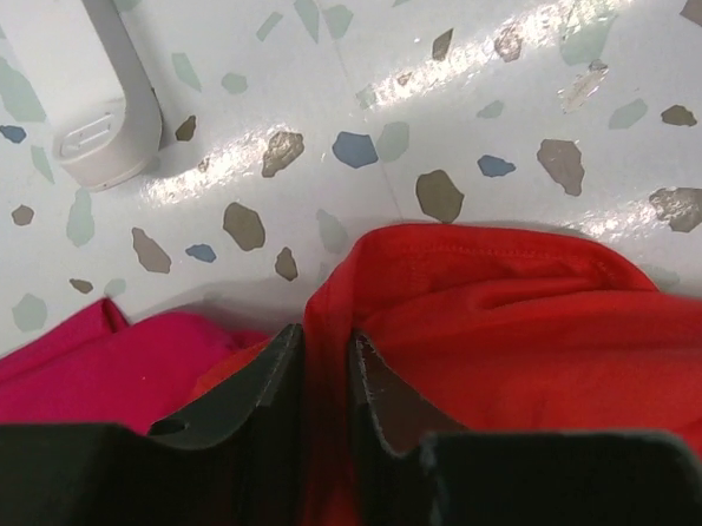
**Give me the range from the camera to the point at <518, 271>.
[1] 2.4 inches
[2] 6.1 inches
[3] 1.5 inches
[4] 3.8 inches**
[2]

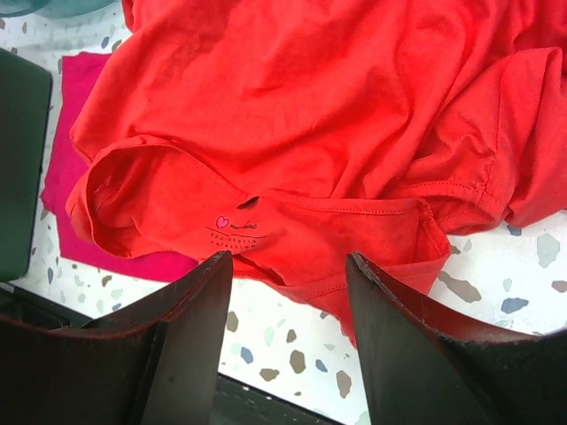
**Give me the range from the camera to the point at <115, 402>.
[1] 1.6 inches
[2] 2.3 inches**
[2]

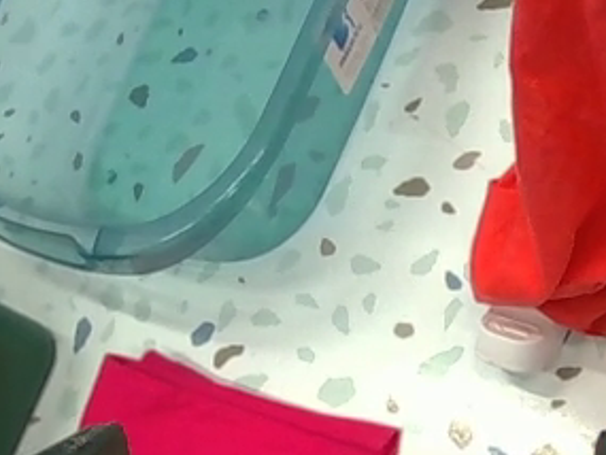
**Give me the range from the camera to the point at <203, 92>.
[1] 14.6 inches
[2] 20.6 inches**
[2]

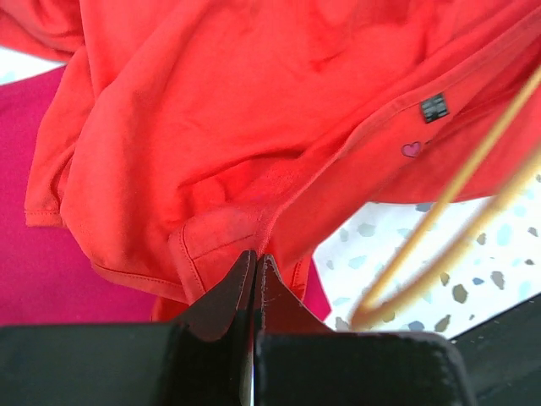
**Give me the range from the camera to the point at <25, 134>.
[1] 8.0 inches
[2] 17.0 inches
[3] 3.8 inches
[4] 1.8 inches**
[1]

